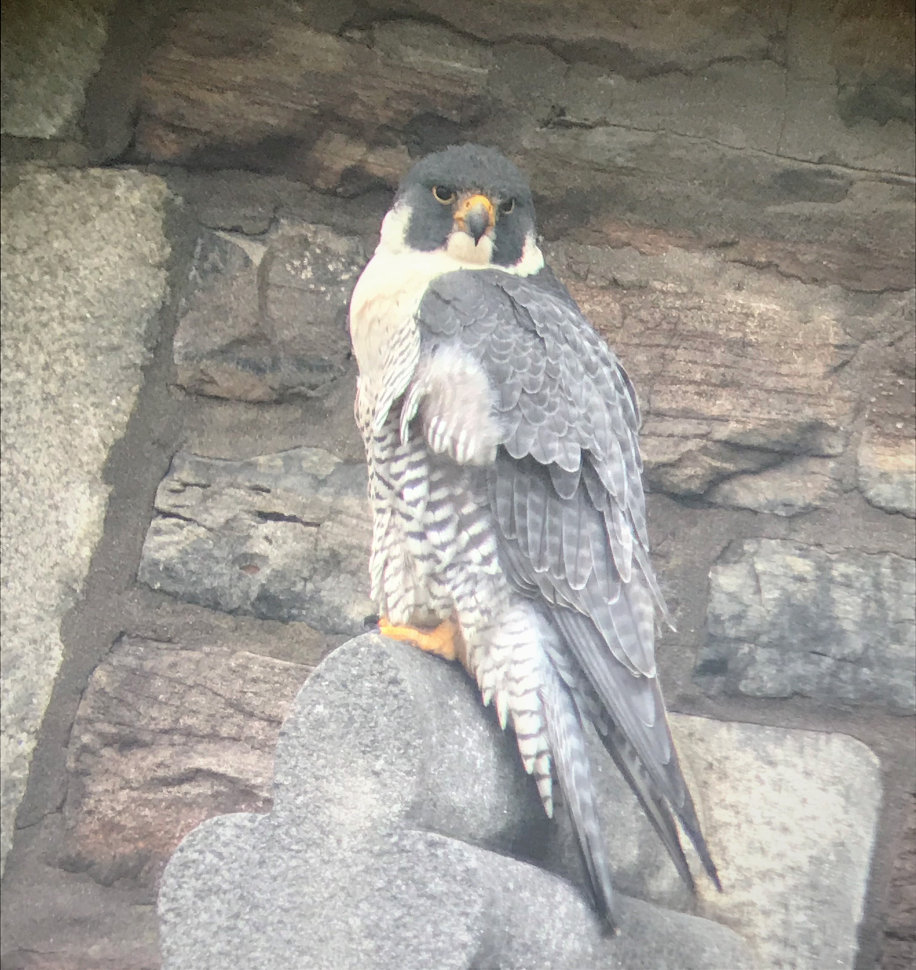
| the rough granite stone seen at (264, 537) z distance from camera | 0.839 m |
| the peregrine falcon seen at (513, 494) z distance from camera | 0.707 m |
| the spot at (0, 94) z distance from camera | 0.850 m |
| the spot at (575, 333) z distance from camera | 0.743 m |
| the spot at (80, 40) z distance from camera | 0.847 m |
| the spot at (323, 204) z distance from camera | 0.864 m |
